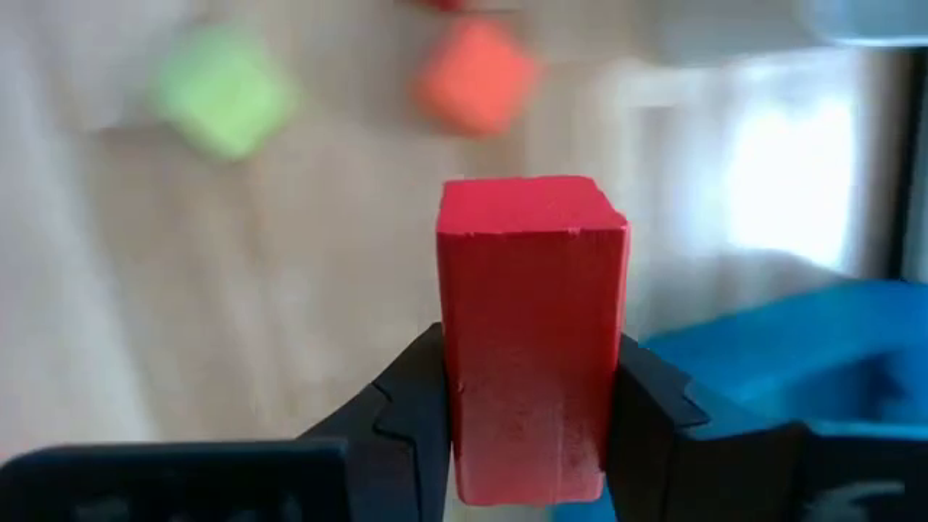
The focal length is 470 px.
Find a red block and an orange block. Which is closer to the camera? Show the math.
Red block: at (532, 232), depth ~ 6.7 cm
Orange block: at (474, 84), depth ~ 16.4 cm
Compare the depths: 6.7 < 16.4
Answer: red block
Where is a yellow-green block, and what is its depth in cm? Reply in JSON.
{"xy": [226, 94], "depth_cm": 15.0}
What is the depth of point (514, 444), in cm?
8.3
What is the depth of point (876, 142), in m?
0.284
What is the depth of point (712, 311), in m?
0.271
